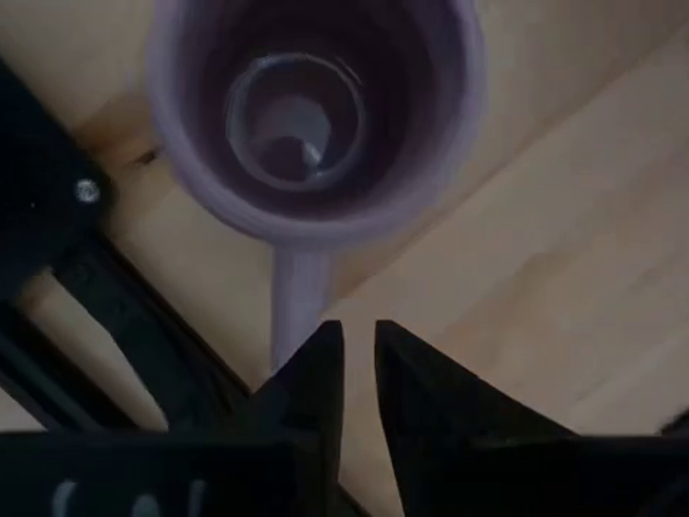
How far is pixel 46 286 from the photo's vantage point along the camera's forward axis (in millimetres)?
202

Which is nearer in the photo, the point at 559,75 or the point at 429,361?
the point at 429,361

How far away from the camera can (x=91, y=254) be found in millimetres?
197

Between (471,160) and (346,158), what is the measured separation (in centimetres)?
6.7

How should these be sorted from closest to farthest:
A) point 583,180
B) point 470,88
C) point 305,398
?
point 305,398
point 470,88
point 583,180

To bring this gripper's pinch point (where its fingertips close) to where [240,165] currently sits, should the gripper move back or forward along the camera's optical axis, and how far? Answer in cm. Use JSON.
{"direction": "forward", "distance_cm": 8.9}

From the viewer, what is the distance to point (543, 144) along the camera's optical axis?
236mm

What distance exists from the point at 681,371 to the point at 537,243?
12.7 centimetres

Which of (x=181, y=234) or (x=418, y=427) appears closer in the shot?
(x=418, y=427)

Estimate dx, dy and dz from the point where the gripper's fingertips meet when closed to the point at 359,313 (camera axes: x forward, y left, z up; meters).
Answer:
(0.124, -0.003, -0.008)

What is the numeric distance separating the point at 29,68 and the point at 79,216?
66mm

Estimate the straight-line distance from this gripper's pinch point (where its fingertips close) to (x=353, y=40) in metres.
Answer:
0.118

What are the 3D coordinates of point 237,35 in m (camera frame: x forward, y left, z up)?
(0.162, 0.038, 0.079)

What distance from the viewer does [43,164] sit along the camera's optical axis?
18.2 cm

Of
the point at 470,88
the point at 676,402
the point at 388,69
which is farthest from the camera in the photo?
the point at 676,402

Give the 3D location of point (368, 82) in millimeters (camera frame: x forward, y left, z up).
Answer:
(185, -9, 69)

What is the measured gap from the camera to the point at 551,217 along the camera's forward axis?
0.798 ft

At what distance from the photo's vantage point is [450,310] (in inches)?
9.56

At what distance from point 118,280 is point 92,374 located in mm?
50

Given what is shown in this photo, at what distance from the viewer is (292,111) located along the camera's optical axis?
0.197m

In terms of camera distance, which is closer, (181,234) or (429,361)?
(429,361)

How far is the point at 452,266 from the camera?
23.9 centimetres

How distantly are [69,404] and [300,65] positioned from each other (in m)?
0.180

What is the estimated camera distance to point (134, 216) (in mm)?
205

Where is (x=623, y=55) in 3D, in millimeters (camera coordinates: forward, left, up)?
(235, -137, 100)

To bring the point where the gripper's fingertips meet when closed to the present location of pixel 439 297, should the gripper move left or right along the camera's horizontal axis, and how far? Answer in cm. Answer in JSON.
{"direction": "right", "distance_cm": 4.4}

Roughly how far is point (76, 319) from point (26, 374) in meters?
0.031
